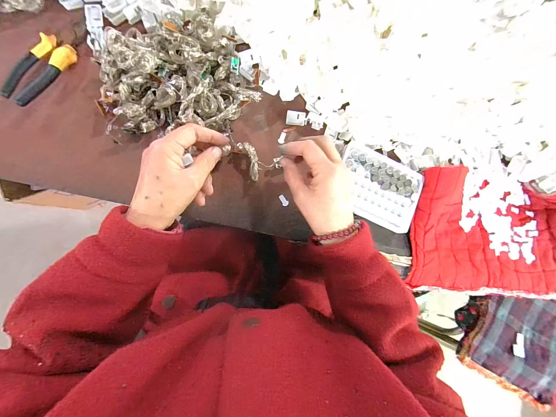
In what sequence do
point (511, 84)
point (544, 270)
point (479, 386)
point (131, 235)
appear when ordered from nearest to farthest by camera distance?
point (131, 235) < point (511, 84) < point (544, 270) < point (479, 386)

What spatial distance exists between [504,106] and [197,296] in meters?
0.557

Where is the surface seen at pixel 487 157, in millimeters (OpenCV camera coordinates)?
(339, -82, 393)

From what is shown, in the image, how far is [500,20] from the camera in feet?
1.146

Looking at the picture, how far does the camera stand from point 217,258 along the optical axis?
16.84 inches

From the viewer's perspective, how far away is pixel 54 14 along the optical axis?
1.065ft

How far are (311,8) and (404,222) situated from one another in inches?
13.12

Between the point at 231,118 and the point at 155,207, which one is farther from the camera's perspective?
the point at 231,118

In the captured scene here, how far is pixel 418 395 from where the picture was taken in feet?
0.796

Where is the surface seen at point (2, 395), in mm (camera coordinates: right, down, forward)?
(-222, 150, 194)

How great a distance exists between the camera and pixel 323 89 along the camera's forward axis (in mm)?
354

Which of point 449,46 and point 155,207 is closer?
point 155,207

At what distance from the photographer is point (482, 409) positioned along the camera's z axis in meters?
1.246

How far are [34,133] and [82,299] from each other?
251mm

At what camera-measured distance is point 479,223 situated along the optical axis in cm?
39.4

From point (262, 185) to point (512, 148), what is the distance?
16.16 inches

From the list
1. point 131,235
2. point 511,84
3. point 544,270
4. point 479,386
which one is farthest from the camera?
point 479,386

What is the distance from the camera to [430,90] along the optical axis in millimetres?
370

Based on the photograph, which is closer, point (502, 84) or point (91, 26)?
point (91, 26)

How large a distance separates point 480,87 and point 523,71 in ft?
0.177

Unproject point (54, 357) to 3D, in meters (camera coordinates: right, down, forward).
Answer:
(-0.198, 0.132, 0.214)

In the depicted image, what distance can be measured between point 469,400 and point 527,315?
0.983m

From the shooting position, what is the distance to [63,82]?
0.322 m
